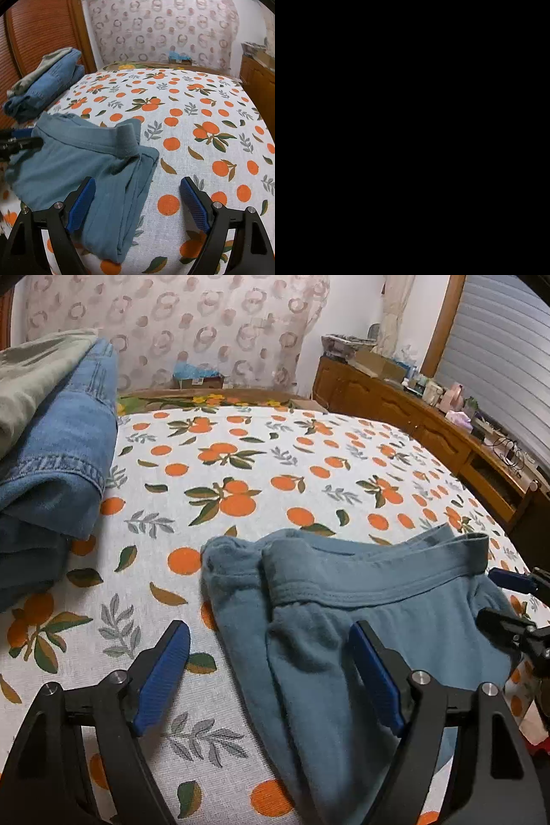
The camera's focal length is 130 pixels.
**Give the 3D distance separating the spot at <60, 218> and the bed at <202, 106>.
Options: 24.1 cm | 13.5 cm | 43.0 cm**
24.1 cm

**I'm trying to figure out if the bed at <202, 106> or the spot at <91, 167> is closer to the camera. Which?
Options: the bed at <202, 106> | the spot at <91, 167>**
the spot at <91, 167>

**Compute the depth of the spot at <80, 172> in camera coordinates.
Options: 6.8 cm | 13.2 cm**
13.2 cm

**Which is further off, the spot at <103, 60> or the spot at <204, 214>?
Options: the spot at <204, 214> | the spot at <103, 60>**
the spot at <103, 60>

